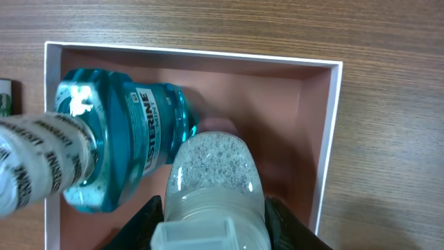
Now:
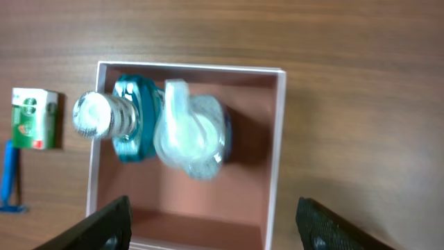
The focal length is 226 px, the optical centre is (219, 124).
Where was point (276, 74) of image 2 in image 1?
[328, 66]
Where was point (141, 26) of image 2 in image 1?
out of view
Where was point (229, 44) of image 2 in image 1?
[244, 14]
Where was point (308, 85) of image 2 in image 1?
[354, 76]
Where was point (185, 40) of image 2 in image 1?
[183, 8]
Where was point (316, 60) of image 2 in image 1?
[367, 40]
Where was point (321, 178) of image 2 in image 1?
[363, 200]
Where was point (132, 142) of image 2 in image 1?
[95, 187]
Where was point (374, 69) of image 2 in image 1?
out of view
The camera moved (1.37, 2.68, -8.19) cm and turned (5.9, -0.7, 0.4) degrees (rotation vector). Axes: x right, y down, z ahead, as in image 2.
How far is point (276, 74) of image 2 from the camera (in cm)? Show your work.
Match in image 1: (328, 66)
Lens distortion: small
Corrected for the turn = (328, 66) rotated by (-5.9, 0.7, -0.4) degrees = (329, 89)
Disparity in x = 329 - 276 = 53 px
Pixels from centre = 329 - 219 = 110 px
Depth = (focal length · move right - pixels from centre · move ahead) / disparity = (226 · 1.37 - 110 · (-8.19)) / 53 = (309.62 - (-900.9)) / 53 = 1210.52 / 53 = 22.8 cm
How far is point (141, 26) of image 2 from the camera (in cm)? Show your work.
Match in image 1: out of view, so can't triangulate
Depth by eye ≈ 33.0 cm
